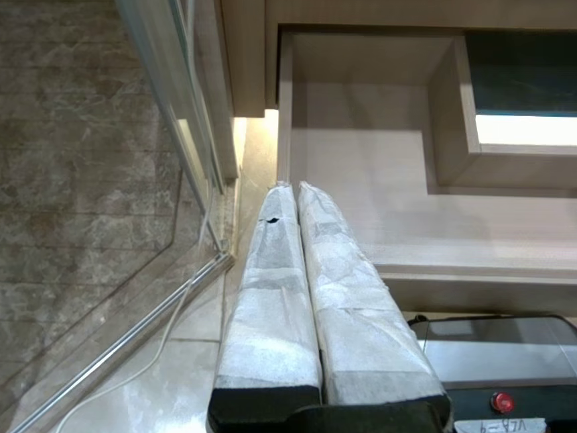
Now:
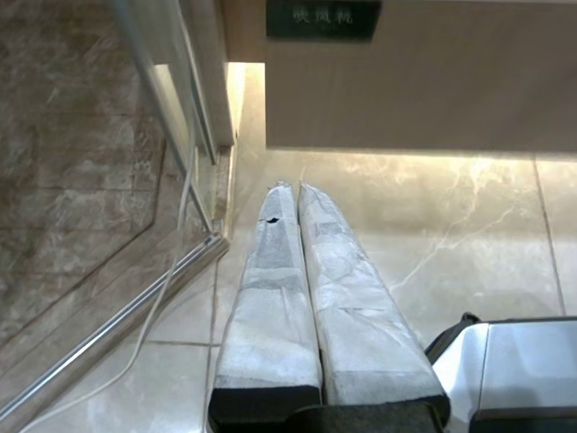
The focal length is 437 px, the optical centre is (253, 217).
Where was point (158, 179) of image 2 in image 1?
[176, 206]
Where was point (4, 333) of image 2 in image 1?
[54, 333]
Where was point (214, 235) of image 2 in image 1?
[222, 253]
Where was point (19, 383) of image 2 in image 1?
[69, 372]
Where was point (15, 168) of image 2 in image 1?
[57, 197]
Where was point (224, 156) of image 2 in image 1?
[230, 187]
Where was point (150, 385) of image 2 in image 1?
[173, 373]
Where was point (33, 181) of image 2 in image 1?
[73, 208]
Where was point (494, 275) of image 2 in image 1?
hidden
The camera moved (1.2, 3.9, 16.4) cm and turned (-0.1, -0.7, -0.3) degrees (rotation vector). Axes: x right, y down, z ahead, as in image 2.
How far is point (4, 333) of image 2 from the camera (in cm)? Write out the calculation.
Match in image 1: (54, 333)
Lens distortion: small
Corrected for the turn = (54, 333) rotated by (0.1, 0.7, 0.3) degrees = (60, 331)
Parallax in x = 60 - 4 = 56 px
Pixels from centre = 60 - 253 = -193 px
Depth = (focal length · move right - pixels from centre · move ahead) / parallax = (437 · 1.2 - (-193) · 16.4) / 56 = (524.4 - (-3165.2)) / 56 = 3689.6 / 56 = 65.9 cm
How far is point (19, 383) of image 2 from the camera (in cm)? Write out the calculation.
Match in image 1: (69, 372)
Lens distortion: small
Corrected for the turn = (69, 372) rotated by (0.1, 0.7, 0.3) degrees = (75, 369)
Parallax in x = 75 - 19 = 56 px
Pixels from centre = 75 - 253 = -178 px
Depth = (focal length · move right - pixels from centre · move ahead) / parallax = (437 · 1.2 - (-178) · 16.4) / 56 = (524.4 - (-2919.2)) / 56 = 3443.6 / 56 = 61.5 cm
